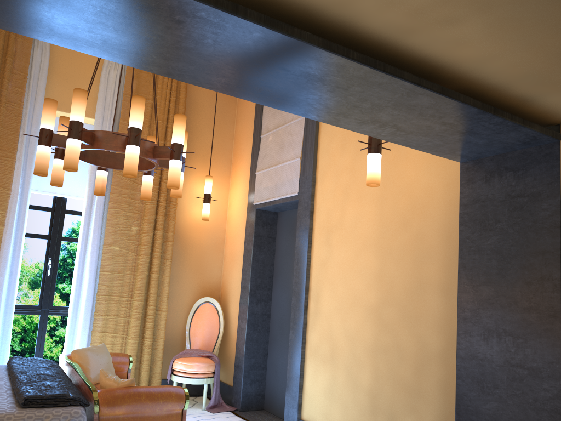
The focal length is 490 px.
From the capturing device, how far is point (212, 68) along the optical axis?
1.84 metres

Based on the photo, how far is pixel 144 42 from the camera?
1.67 meters

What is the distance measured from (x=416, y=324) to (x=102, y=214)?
348 cm

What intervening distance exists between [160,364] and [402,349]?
9.80 feet

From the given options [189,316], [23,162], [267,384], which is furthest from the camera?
[189,316]

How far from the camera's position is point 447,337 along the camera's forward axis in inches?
119

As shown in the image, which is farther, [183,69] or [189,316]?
[189,316]

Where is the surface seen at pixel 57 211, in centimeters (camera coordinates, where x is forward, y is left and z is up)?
(528, 243, 10)

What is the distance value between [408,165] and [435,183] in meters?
0.31

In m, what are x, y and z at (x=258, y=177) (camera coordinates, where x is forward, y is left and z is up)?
(5.40, 0.25, 0.48)

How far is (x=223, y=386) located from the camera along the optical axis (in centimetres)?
553

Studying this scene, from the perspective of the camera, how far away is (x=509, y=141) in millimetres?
2422

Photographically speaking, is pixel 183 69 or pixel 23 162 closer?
pixel 183 69

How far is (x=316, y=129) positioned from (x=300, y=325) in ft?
5.96

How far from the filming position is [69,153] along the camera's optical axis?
3050 mm

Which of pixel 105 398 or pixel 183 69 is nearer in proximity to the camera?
pixel 183 69

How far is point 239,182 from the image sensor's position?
593cm

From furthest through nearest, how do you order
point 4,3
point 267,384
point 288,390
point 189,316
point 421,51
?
point 189,316
point 267,384
point 288,390
point 421,51
point 4,3

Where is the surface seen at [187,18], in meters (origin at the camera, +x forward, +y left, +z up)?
(1.50, 0.29, 0.62)

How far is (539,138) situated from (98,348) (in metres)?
3.74

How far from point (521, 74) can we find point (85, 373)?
3.32m

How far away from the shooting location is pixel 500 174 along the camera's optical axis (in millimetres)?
2615

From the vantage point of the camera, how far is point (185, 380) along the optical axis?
498 cm
